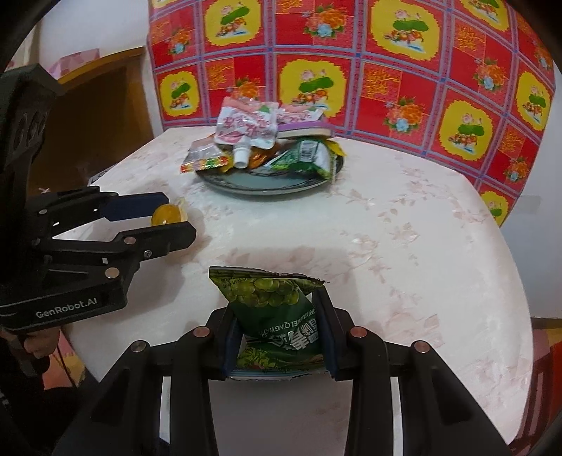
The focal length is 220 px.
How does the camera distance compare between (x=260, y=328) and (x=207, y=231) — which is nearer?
(x=260, y=328)

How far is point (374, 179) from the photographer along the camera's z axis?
24.0 centimetres

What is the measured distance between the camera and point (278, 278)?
9.0 cm

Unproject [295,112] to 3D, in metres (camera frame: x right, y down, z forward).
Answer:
(0.021, -0.167, 0.280)

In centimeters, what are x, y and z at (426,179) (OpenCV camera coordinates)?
(20.1, -6.9, 24.6)

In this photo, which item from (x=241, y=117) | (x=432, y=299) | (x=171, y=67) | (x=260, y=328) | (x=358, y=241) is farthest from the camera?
(x=171, y=67)

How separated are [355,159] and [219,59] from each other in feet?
1.05

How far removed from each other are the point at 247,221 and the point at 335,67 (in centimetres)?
29.9

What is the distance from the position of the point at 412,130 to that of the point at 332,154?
218mm

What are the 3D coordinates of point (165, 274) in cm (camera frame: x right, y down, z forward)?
(-8.8, 3.4, 14.4)

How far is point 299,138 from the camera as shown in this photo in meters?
0.21

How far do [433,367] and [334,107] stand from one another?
38.2 centimetres

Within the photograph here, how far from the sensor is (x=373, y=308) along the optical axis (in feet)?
0.41

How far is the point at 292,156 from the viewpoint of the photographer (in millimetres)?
206

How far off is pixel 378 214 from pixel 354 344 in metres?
0.15

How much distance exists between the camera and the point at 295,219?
0.19m

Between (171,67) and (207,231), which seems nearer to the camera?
(207,231)

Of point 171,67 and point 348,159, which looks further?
point 171,67

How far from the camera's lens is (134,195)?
137 mm

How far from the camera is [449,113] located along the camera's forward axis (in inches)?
9.70

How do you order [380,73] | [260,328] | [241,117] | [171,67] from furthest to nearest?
[171,67] → [380,73] → [241,117] → [260,328]

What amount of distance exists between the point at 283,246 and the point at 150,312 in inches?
4.34

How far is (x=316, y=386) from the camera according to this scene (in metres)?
0.09
